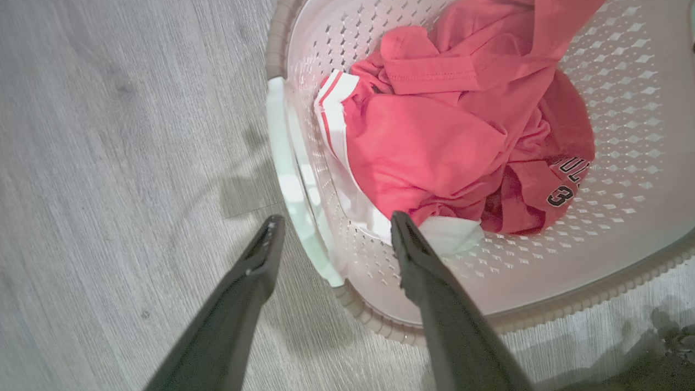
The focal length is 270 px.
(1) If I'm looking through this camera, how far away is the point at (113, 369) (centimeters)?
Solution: ~32.2cm.
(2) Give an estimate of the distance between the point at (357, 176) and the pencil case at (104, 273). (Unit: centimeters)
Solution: No pencil case in view, so I can't say.
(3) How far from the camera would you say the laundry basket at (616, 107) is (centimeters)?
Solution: ~22.2cm.
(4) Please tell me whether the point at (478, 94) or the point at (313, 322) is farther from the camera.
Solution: The point at (313, 322).
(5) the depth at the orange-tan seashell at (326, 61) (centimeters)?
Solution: There isn't an orange-tan seashell in this view.
